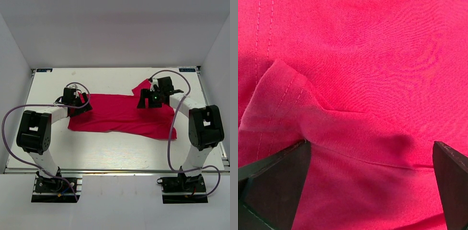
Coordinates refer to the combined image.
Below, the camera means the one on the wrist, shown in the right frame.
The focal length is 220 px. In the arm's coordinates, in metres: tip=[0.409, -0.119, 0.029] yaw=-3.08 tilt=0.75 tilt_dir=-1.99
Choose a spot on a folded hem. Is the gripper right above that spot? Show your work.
Folded hem: pixel (287, 105)
Going straight down, the gripper lands at: (365, 141)
Offset right in the image ~ -0.050 m
Offset up in the image ~ 0.030 m
Image right, in the arm's axes = (cos(yaw), sin(yaw)) = (cos(-3.08), sin(-3.08)) = (-0.998, -0.062)
Image up, in the arm's axes = (-sin(yaw), cos(yaw)) = (0.062, -0.998)
Move = offset right * image right + offset up * image up = -0.050 * (-0.998, -0.062) + 0.030 * (0.062, -0.998) = (0.052, -0.027) m
New position = tip + move = (0.409, -0.119) + (0.052, -0.027) = (0.461, -0.146) m
Distance to move = sqrt(0.052**2 + (-0.027)**2) = 0.059 m
Lined up (within 0.02 m)? 0.059 >= 0.02, so no
